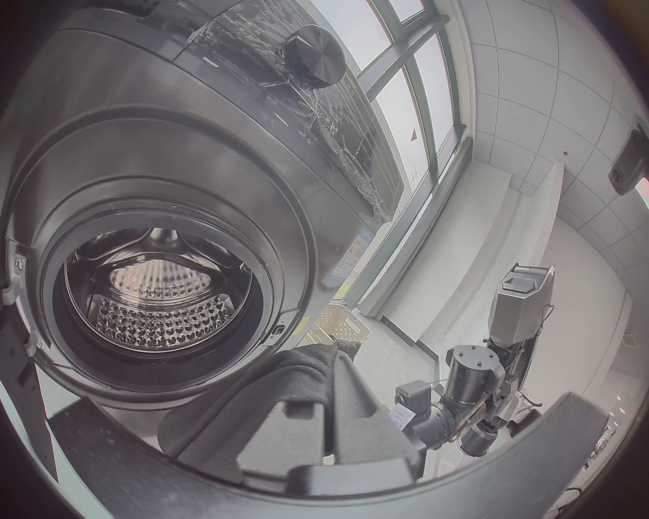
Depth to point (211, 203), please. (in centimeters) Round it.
14
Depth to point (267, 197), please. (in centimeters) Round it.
17
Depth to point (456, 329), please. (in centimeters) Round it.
185
